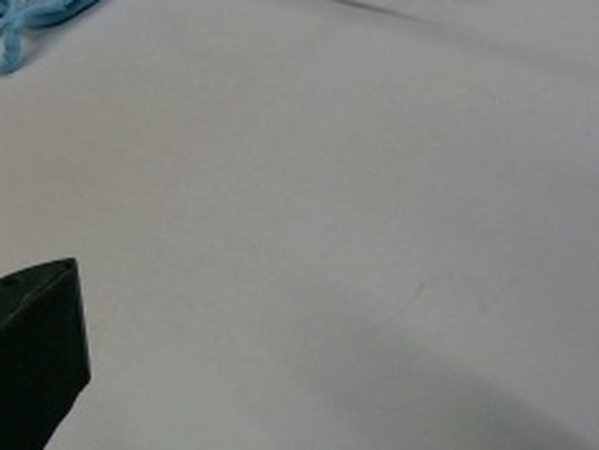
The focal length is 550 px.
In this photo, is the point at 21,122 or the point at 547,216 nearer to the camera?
the point at 547,216

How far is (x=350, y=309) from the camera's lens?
0.531 ft

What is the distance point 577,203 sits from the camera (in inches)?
6.51

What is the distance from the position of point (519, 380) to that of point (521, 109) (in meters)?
0.103

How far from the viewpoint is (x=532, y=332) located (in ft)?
0.471

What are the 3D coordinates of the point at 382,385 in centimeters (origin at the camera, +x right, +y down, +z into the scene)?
(2.2, 4.3, 14.4)

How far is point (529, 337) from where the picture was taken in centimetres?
14.3

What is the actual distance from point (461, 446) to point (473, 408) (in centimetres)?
1.0

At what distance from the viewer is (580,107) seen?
190mm

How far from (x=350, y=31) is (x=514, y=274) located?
0.486 feet

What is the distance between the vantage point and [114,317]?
183 millimetres

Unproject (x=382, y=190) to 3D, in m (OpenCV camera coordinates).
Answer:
(0.028, -0.012, 0.188)

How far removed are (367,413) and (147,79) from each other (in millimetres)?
202

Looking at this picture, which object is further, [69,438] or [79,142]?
[79,142]

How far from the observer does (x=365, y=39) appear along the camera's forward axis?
249 millimetres

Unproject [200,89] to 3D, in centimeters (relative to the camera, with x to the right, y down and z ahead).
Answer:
(-4.6, -6.3, 25.6)

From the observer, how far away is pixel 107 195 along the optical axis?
0.224 metres

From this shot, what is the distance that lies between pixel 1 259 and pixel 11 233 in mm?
13

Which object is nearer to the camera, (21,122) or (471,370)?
(471,370)

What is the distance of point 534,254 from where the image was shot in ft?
0.519

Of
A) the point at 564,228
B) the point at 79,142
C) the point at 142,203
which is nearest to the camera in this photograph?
the point at 564,228

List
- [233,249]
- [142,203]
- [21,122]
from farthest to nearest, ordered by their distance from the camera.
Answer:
[21,122], [142,203], [233,249]

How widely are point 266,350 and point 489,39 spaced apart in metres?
0.157
